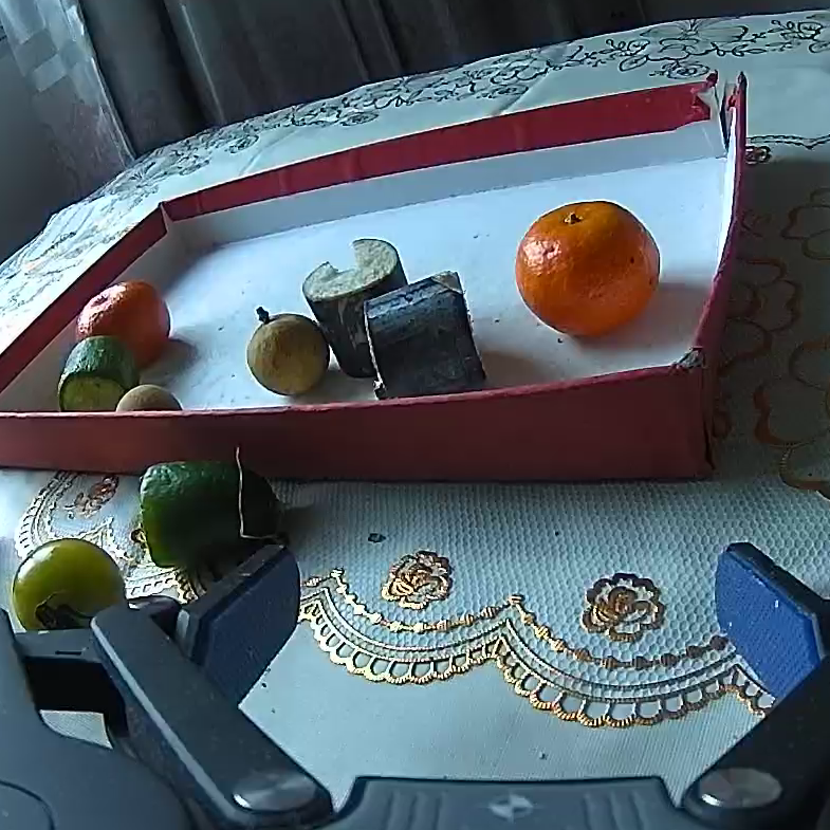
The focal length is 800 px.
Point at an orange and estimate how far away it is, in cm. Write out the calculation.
Position in the image: (589, 263)
Opposite edges: (524, 299), (650, 236)
Size in pixels = sqrt((650 - 524)^2 + (299 - 236)^2) = 141 px
Real size: about 4.3 cm
Depth = focal length * real size / size in pixels = 800 * 4.3 / 141 = 24.4 cm
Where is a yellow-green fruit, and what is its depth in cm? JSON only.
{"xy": [67, 578], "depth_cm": 18.7}
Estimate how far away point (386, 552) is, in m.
0.20
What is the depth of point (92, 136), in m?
0.79
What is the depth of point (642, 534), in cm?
18.1
